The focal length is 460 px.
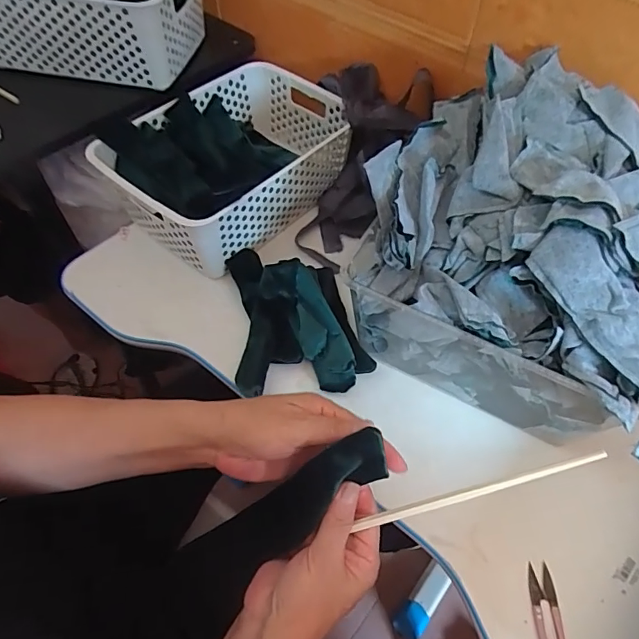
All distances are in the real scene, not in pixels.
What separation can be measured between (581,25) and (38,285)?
99.3cm

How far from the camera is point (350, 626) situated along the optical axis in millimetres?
904

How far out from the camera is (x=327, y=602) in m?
0.296

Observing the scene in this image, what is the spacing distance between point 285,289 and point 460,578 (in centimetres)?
35.9

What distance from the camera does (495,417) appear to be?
49.1cm

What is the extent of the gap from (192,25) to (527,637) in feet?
2.915

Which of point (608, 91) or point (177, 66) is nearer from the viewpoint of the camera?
point (608, 91)

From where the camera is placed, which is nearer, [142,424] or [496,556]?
[142,424]

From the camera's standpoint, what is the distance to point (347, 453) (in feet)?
1.032

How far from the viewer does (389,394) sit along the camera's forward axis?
530mm

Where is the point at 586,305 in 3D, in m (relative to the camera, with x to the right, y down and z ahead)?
(0.220, -0.011, 0.373)

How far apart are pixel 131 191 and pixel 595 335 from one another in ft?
1.705

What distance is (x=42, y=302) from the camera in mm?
994

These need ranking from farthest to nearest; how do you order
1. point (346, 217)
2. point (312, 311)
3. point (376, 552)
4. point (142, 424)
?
point (346, 217), point (312, 311), point (142, 424), point (376, 552)

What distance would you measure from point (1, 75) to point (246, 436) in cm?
78.6

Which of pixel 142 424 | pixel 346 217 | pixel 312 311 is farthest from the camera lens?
pixel 346 217

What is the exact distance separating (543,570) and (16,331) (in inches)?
63.78

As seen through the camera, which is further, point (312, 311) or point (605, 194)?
point (312, 311)

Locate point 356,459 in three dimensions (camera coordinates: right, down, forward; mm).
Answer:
(26, 97, 315)

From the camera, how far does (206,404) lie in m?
0.354

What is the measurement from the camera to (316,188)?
0.659 metres

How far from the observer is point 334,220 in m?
0.667

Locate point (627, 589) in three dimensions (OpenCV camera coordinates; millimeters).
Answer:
(283, 248, 404)
